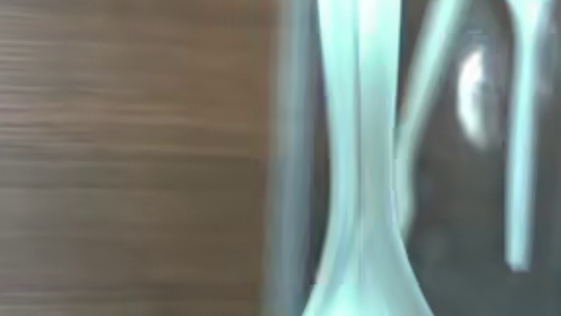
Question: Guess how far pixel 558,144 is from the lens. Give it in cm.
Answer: About 27.1 centimetres from the camera.

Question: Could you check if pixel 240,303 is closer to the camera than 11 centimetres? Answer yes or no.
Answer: no

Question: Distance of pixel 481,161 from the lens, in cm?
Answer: Roughly 26.9 centimetres.

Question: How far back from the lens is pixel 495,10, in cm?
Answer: The depth is 26.4 centimetres.

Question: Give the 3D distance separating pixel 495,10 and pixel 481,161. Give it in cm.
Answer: Roughly 6.6 centimetres.

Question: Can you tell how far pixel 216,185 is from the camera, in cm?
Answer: Roughly 26.2 centimetres.

